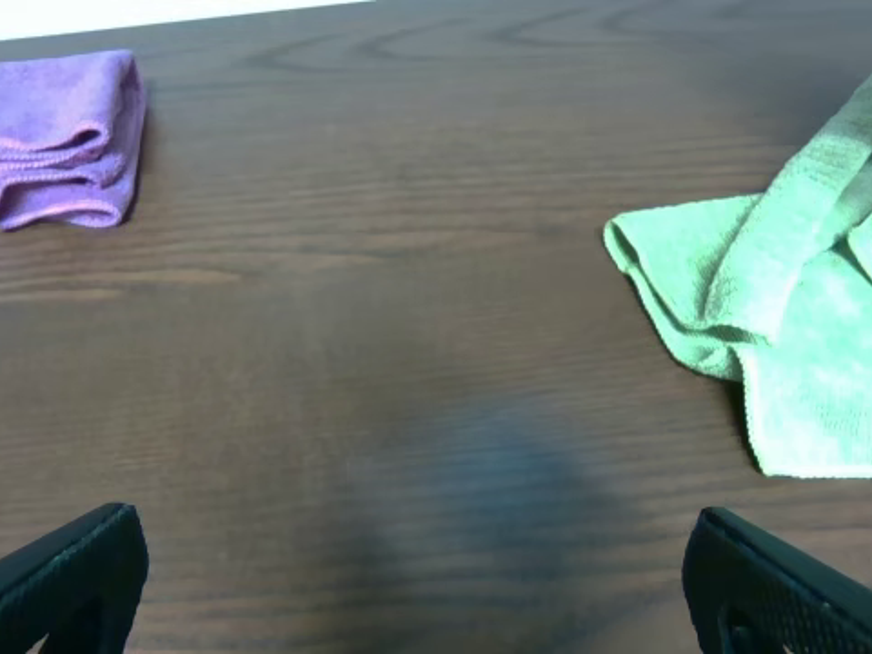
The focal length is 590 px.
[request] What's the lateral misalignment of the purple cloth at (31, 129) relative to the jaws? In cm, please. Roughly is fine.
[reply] Approximately 22 cm left.
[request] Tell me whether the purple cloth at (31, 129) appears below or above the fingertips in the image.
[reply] In the image, the purple cloth at (31, 129) is above the fingertips.
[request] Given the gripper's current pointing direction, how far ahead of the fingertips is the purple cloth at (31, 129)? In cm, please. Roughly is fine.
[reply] I'd say 28 cm.
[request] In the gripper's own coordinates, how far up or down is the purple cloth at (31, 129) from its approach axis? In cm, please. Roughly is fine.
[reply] It's 3 cm up.
